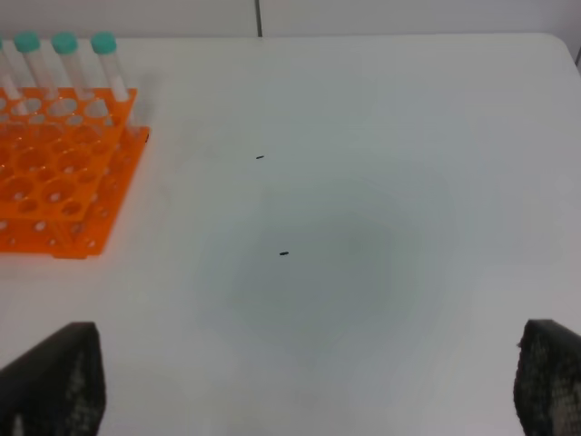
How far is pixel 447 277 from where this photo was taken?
452 millimetres

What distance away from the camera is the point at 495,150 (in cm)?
55.3

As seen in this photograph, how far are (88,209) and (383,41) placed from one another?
414 millimetres

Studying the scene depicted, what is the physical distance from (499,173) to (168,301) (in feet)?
1.077

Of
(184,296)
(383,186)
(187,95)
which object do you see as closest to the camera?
(184,296)

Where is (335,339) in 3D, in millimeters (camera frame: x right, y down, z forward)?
(32, 91, 417)

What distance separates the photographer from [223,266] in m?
0.465

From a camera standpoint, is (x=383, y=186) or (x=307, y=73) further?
(x=307, y=73)

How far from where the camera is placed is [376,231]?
1.599 feet

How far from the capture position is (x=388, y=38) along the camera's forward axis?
69.6cm

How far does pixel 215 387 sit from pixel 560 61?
1.788ft

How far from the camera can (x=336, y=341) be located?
416 mm

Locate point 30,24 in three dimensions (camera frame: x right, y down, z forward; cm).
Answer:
(-33.4, -24.9, 71.3)

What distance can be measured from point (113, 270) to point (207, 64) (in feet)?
1.007

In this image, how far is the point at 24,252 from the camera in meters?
0.480

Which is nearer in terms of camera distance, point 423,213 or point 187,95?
point 423,213

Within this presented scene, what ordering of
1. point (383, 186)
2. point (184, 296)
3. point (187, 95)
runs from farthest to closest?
1. point (187, 95)
2. point (383, 186)
3. point (184, 296)

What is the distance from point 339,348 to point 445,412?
0.277 ft

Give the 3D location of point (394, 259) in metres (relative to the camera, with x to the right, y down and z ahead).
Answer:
(0.086, 0.034, 0.466)

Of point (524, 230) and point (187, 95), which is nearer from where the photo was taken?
point (524, 230)

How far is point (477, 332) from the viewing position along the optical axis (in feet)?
1.372

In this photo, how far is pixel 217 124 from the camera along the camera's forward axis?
590mm

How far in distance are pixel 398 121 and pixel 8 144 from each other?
14.86 inches
